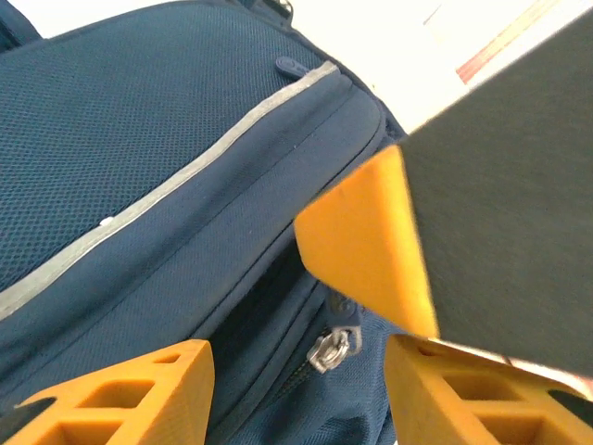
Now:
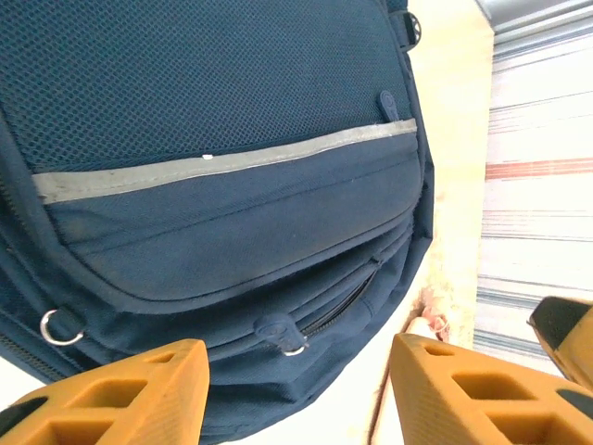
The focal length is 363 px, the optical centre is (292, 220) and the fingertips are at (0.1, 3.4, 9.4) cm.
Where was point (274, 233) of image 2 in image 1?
[226, 244]
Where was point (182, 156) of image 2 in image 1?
[76, 237]
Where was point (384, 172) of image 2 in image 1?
[329, 121]
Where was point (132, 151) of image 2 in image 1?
[14, 267]
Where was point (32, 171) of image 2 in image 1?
out of view
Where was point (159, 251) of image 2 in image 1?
[94, 344]
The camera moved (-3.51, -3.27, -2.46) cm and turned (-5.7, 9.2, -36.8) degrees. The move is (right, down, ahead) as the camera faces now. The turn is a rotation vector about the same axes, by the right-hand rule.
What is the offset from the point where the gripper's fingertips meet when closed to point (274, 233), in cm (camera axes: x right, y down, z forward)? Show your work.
Same point in image 1: (226, 244)
Lens distortion: small
Without the rotation = (226, 244) rotated by (5.7, -9.2, 36.8) degrees = (177, 145)
Disparity in x = 177 - 274 = -97 px
Pixels from centre = 177 - 292 = -115 px
Depth = (focal length * move right - pixels from centre * move ahead) / disparity = (363 * (-3.51) - (-115) * (-2.46)) / (-97) = (-1274.13 - 282.9) / (-97) = -1557.03 / (-97) = 16.1 cm
Right of the camera = (x - centre x) * depth / focal length = (274 - 292) * 16.1 / 363 = -0.8 cm
Down from the camera = (y - centre y) * depth / focal length = (233 - 220) * 16.1 / 363 = 0.6 cm
From the fingertips = (right, down, depth) - fingertips = (-0.8, 0.6, 16.1) - (0.1, 3.4, 9.4) = (-0.9, -2.8, 6.7) cm
Between the fingers? no
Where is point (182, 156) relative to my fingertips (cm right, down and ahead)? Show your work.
Same point in image 1: (76, 237)
Lens distortion: small
Without the rotation = (76, 237) rotated by (5.7, -9.2, 36.8) degrees = (37, 32)
Disparity in x = 37 - 182 = -145 px
Pixels from centre = 37 - 292 = -255 px
Depth = (focal length * move right - pixels from centre * move ahead) / disparity = (363 * (-3.51) - (-255) * (-2.46)) / (-145) = (-1274.13 - 627.3) / (-145) = -1901.43 / (-145) = 13.1 cm
Right of the camera = (x - centre x) * depth / focal length = (182 - 292) * 13.1 / 363 = -4.0 cm
Down from the camera = (y - centre y) * depth / focal length = (156 - 220) * 13.1 / 363 = -2.3 cm
From the fingertips = (right, down, depth) - fingertips = (-4.0, -2.3, 13.1) - (0.1, 3.4, 9.4) = (-4.1, -5.7, 3.7) cm
Between the fingers? no
